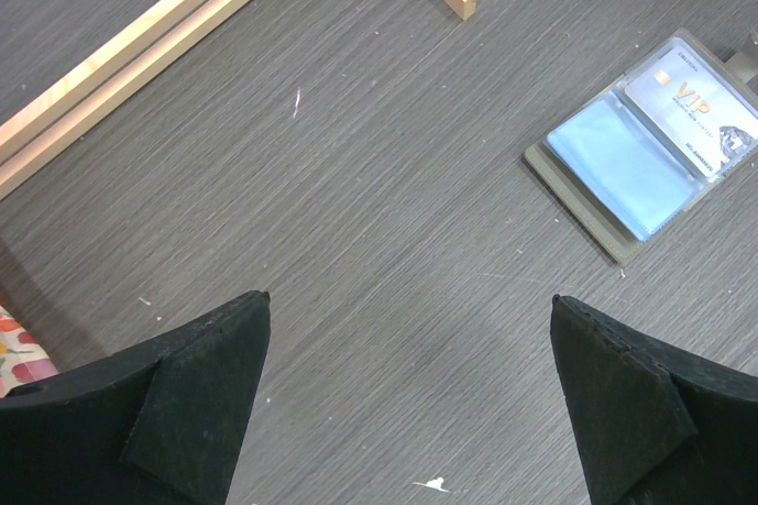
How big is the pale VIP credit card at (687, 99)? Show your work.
True size ≈ 8.7 cm
Endpoints: (653, 64), (740, 155)
Apparent size = sqrt((740 - 653)^2 + (155 - 64)^2) = 126 px
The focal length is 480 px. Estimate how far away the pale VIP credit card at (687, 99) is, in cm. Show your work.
Distance = focal length * true size / apparent size = 480 * 8.7 / 126 = 33.1 cm
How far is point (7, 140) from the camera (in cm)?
33.2
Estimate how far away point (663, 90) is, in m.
0.333
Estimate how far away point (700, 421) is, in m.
0.070
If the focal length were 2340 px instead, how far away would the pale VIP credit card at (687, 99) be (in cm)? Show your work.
Distance = focal length * true size / apparent size = 2340 * 8.7 / 126 = 161.6 cm
